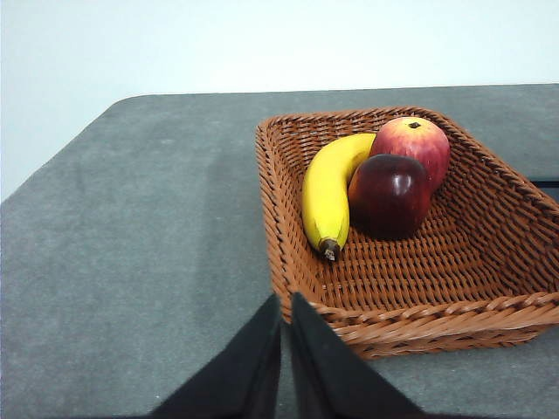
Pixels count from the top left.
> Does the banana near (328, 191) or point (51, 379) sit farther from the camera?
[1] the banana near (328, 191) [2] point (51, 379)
[1]
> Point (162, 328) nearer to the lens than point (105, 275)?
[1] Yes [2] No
[1]
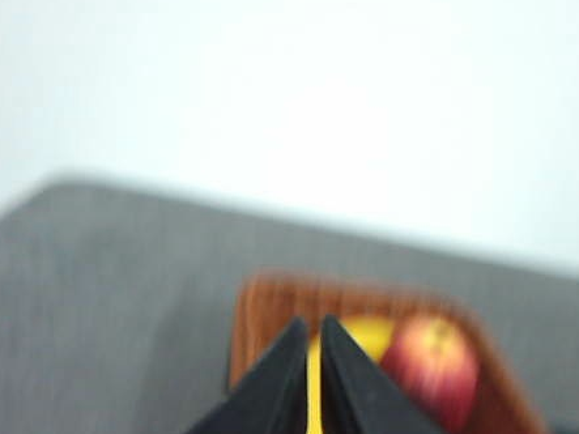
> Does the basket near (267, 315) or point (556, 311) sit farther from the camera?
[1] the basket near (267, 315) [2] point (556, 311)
[2]
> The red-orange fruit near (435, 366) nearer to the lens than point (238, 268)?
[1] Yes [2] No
[1]
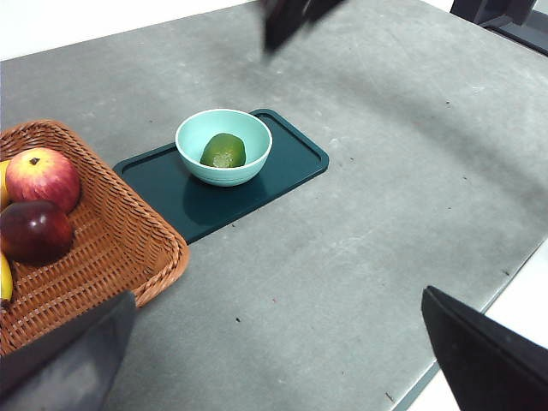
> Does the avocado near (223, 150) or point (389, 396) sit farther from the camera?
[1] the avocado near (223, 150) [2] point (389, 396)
[1]
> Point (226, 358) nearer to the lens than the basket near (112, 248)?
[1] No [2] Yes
[2]
